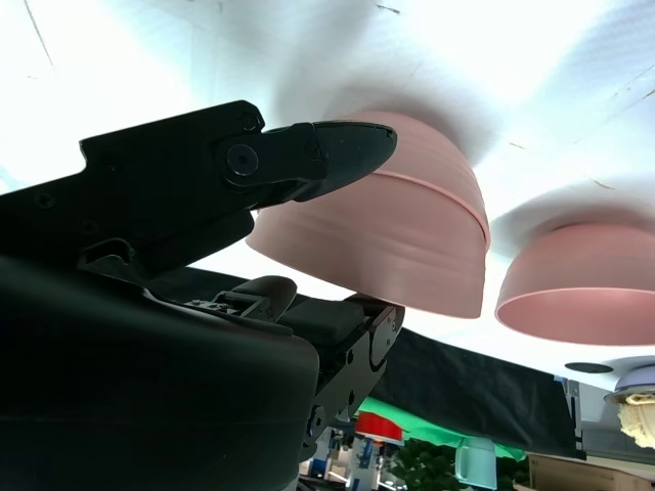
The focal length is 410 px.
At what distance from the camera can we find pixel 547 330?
0.976 feet

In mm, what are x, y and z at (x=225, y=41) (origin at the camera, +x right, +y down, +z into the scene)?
(-51, -101, 196)

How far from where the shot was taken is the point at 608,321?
0.934ft

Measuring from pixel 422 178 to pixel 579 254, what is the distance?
0.130 m

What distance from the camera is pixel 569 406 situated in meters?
0.881

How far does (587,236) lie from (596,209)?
2.4cm

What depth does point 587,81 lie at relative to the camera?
173mm

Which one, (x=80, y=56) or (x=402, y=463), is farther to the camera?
(x=402, y=463)

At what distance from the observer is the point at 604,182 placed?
227 mm

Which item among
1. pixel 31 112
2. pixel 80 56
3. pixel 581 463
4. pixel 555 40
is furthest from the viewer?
pixel 581 463

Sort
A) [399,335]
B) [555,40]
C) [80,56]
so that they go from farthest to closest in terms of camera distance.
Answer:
[399,335], [80,56], [555,40]

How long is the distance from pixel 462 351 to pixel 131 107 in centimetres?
78.8

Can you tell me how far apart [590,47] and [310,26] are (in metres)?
0.116

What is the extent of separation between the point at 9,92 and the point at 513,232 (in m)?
0.367

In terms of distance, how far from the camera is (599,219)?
0.849 ft

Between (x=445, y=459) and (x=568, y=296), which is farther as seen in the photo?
(x=445, y=459)

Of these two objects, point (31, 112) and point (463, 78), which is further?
point (31, 112)

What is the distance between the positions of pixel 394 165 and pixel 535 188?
129 millimetres

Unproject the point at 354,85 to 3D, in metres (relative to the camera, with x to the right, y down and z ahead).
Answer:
(0.012, -0.082, 0.203)

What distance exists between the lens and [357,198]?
0.505 ft

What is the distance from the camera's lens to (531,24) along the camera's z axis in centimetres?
15.6

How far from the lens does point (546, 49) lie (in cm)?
16.4

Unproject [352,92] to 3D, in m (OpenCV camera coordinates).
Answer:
(0.012, -0.080, 0.208)
